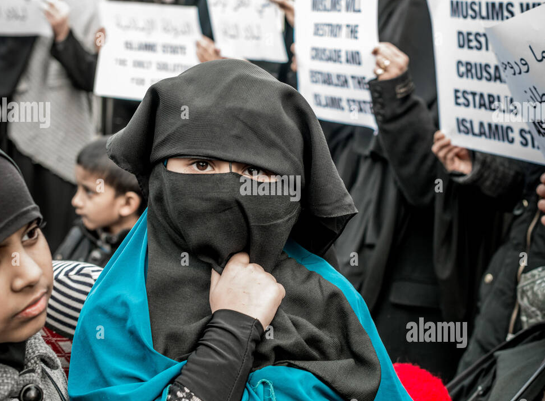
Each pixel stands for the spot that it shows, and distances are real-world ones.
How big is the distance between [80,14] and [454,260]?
3.22m

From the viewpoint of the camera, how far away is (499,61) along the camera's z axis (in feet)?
9.44

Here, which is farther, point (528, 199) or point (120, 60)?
point (120, 60)

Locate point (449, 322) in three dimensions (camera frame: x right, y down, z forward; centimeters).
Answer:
(89, 61, 371)

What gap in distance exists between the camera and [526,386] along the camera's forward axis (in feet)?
8.04

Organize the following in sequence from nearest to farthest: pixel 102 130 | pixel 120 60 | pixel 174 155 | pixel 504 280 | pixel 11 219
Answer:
pixel 11 219 < pixel 174 155 < pixel 504 280 < pixel 120 60 < pixel 102 130

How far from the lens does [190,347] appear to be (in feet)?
5.80

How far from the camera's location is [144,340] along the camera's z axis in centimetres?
171

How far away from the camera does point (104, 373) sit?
1.74 meters

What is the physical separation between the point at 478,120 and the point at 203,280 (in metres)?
1.94

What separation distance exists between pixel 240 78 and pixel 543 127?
1.42m

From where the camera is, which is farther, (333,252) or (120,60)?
(120,60)

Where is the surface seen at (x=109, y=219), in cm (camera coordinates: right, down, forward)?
(-84, 10, 381)

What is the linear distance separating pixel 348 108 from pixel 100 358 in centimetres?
248

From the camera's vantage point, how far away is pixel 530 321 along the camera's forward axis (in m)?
2.94

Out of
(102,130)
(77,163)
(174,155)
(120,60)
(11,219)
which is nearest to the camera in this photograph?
(11,219)

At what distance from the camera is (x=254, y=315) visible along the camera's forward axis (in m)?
1.74

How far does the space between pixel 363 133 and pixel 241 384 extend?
8.58ft

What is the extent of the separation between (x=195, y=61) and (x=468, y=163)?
6.61 ft

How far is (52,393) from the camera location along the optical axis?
1.67 meters

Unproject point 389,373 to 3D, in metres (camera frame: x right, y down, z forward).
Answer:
(0.30, 0.45, 1.92)

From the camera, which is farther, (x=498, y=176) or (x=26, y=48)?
(x=26, y=48)

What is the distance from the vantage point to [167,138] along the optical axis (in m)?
1.83
